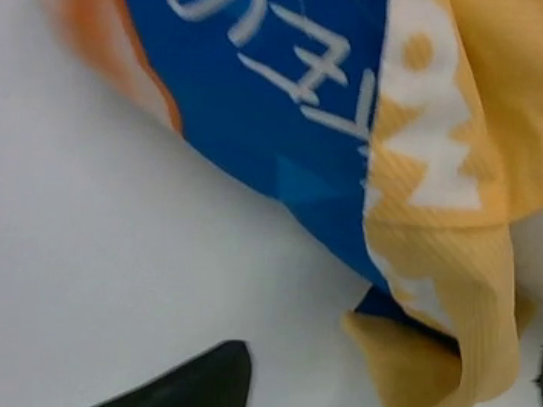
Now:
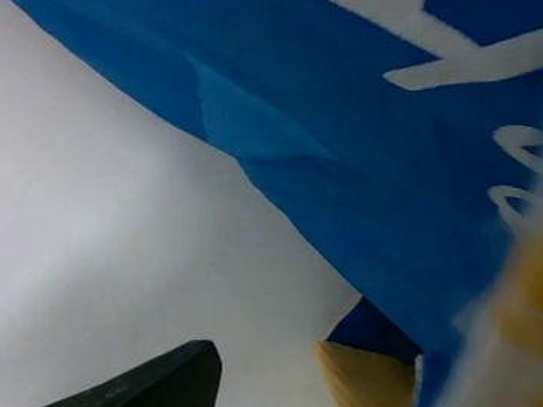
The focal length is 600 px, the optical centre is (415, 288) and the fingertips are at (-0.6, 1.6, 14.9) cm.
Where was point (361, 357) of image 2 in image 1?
[372, 317]
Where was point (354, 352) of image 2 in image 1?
[366, 315]
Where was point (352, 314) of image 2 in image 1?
[367, 296]
